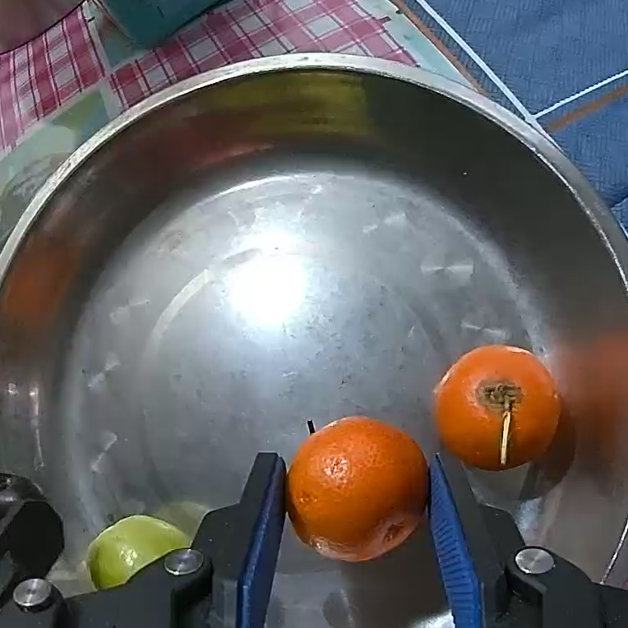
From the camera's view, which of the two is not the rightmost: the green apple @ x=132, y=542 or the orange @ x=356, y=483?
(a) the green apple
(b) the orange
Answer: a
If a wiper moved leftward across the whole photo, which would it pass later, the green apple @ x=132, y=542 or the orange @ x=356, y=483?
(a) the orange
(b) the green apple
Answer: b
